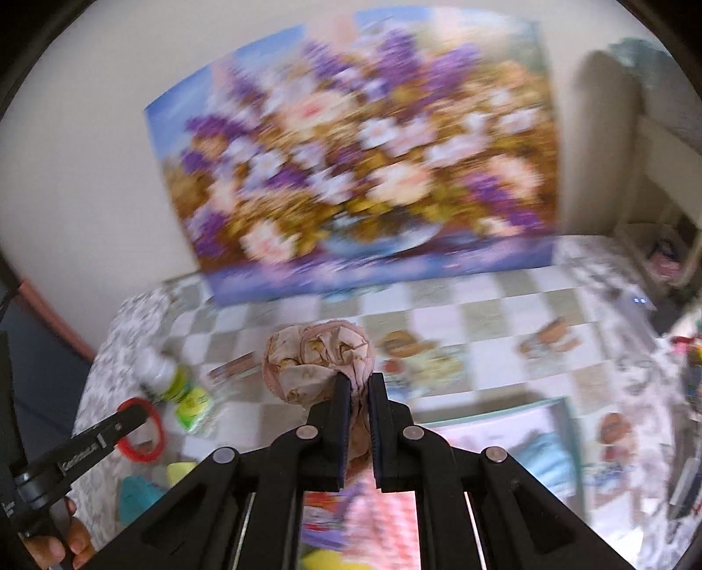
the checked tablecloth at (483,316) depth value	32.8 cm
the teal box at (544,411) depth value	23.3 cm
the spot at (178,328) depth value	45.5 cm
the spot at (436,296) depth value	36.5 cm
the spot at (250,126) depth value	27.1 cm
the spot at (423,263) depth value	37.2 cm
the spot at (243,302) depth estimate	44.1 cm
